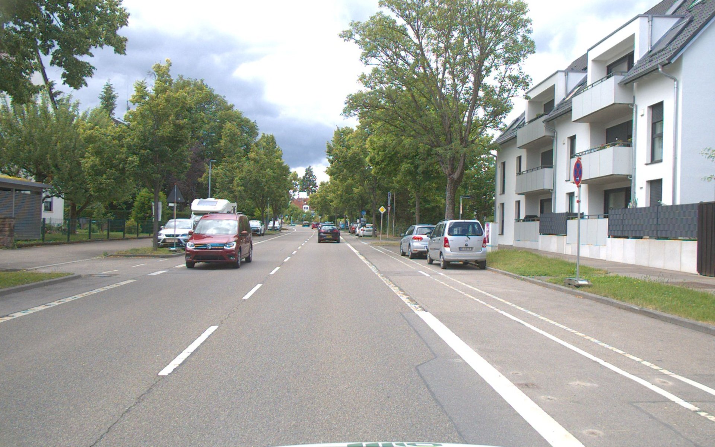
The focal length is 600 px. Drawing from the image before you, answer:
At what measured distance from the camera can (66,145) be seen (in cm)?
3078

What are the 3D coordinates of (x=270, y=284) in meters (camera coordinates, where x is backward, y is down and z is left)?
(-15.10, 1.55, 2.34)

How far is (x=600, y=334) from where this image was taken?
28.3 feet

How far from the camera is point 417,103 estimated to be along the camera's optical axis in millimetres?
34443

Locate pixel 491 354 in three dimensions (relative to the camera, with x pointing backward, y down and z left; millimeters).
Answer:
(-7094, 1513, -1516)

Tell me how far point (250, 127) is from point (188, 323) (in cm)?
5548

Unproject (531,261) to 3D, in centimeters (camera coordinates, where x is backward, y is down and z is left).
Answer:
(-2043, 134, -572)

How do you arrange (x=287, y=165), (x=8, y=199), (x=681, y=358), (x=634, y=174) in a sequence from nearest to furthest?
1. (x=681, y=358)
2. (x=634, y=174)
3. (x=8, y=199)
4. (x=287, y=165)

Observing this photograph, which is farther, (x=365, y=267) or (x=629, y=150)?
(x=629, y=150)

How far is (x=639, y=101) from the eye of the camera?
24.6 m

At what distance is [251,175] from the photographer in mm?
54948

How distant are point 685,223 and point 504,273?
19.5 feet

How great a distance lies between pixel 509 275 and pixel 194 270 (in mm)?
9880

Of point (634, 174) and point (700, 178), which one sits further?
point (634, 174)

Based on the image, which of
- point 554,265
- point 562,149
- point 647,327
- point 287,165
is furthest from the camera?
point 287,165

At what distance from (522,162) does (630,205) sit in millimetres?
14968

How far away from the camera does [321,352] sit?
284 inches

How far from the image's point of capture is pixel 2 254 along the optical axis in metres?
22.0

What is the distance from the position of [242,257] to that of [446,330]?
12.9m

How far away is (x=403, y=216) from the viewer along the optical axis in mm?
66915

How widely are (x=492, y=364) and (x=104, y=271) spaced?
15166 mm

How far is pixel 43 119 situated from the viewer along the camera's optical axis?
30.5 metres

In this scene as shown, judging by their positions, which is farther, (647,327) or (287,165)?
(287,165)
